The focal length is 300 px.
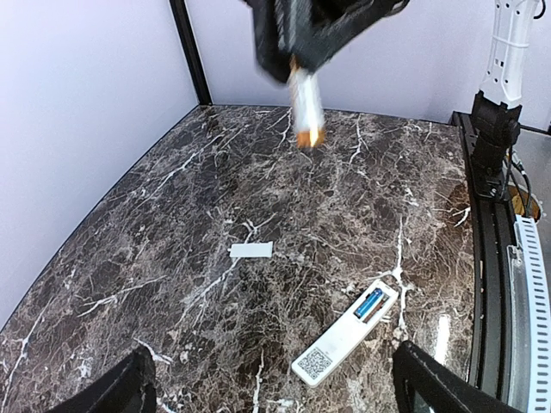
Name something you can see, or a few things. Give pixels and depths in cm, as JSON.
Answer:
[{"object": "remote control", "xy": [344, 334], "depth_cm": 29.5}, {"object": "blue battery", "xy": [370, 303], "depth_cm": 31.5}, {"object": "cover plate", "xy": [251, 250], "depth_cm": 42.2}]

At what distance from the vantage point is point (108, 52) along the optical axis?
1.773 ft

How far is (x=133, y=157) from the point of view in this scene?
0.682 m

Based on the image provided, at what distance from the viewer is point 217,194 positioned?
0.524 m

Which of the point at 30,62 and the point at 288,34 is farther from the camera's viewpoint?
the point at 30,62

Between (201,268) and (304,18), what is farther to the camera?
(201,268)

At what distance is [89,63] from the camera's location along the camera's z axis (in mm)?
505

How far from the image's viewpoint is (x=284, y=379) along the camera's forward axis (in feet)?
0.948

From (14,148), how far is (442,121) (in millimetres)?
958

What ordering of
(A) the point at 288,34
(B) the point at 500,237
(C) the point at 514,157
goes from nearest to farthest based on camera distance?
(A) the point at 288,34 < (B) the point at 500,237 < (C) the point at 514,157

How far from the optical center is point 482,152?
425 millimetres

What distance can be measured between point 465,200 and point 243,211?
1.231 ft

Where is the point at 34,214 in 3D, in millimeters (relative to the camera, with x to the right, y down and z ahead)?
(-461, 14, 457)

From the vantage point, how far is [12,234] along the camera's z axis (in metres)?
0.414

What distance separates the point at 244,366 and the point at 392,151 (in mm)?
458

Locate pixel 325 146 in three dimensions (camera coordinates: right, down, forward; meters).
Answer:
(0.115, -0.121, 0.574)

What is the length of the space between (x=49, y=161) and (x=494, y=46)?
801 mm

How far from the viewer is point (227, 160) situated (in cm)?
59.6
